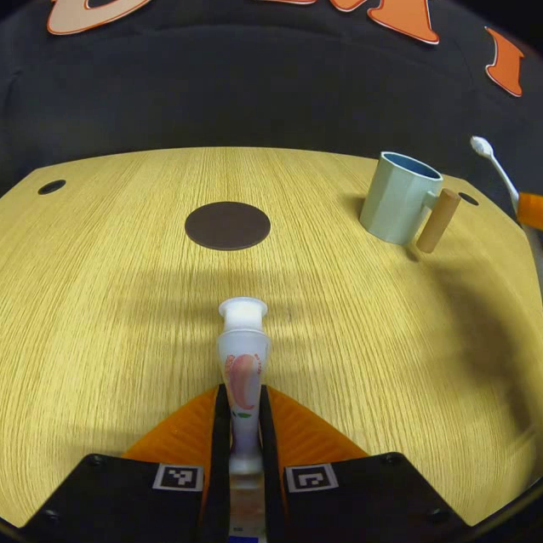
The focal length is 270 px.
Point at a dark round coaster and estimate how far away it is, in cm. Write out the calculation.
Position in the image: (227, 225)
Edges: (184, 226), (270, 226)
Apparent size = 270 - 184 = 86 px
Real size ≈ 9.4 cm
Depth = focal length · real size / apparent size = 270 · 9.4 / 86 = 29.5 cm
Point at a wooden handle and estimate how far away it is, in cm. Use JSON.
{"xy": [437, 220], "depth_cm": 23.7}
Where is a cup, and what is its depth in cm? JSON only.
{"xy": [398, 197], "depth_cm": 25.4}
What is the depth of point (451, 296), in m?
0.23
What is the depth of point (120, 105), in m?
0.38
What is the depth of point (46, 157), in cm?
44.6
